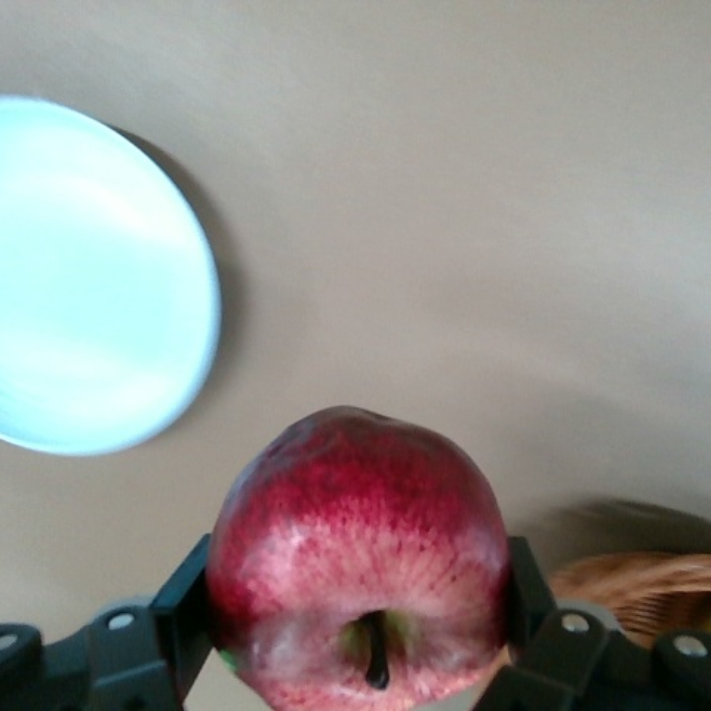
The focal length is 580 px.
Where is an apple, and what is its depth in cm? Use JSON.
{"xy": [357, 571], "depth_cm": 11.4}
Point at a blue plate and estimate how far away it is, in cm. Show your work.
Location: (71, 295)
Edge pixels: (71, 110), (71, 454)
Size in pixels = 454 − 110 = 344 px
True size ≈ 19.6 cm
Depth = focal length × true size / size in pixels = 580 × 19.6 / 344 = 33.0 cm
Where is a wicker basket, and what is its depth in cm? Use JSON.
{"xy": [664, 606], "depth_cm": 38.1}
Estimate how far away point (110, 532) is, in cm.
39.1
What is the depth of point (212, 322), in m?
0.323
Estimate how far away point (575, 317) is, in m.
0.342
